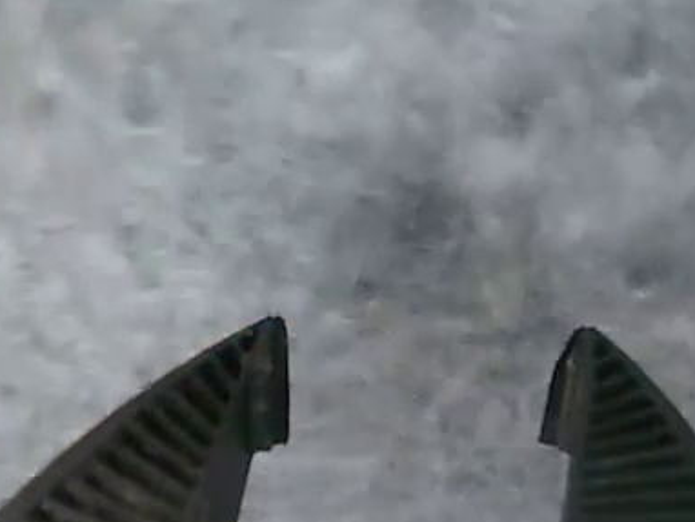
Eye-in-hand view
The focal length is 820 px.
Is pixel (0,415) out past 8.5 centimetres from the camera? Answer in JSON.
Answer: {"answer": true}
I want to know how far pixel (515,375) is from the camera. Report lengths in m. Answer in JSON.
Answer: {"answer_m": 0.154}
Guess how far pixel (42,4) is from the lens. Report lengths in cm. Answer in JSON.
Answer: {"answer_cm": 13.8}
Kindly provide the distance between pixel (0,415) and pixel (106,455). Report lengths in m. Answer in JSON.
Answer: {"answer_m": 0.061}
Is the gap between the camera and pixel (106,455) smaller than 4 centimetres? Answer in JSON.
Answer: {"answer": false}
